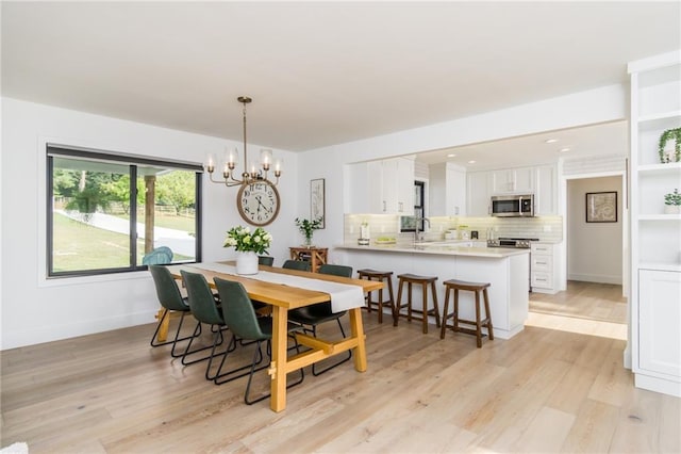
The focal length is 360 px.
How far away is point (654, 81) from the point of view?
9.24ft

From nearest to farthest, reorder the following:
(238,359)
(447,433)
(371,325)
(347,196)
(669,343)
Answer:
1. (447,433)
2. (669,343)
3. (238,359)
4. (371,325)
5. (347,196)

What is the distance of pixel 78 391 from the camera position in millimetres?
2664

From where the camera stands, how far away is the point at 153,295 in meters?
4.50

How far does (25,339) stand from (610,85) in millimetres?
5918

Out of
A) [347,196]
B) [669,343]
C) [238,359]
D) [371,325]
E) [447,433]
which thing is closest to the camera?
[447,433]

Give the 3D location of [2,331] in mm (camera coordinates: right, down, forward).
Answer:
(-3257, 1010, 3512)

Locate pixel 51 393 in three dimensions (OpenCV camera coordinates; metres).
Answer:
(-2.09, 1.20, 2.63)

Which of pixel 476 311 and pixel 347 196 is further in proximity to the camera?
pixel 347 196

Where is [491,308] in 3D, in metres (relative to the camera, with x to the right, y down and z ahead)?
(1.64, 0.89, 3.97)

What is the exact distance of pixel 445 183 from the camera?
7.04 metres

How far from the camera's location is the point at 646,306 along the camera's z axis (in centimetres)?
265

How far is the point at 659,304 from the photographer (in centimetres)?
260

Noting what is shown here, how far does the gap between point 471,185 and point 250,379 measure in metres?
6.35

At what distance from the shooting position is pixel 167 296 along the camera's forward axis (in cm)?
338

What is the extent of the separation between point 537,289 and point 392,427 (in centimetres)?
540

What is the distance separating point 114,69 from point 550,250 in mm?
6747

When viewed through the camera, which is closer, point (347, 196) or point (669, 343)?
point (669, 343)

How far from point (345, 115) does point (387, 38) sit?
1.65 meters

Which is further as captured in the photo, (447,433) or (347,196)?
(347,196)

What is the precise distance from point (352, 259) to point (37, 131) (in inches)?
156

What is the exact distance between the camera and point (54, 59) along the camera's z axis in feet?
8.70

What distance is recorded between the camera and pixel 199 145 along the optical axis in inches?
192
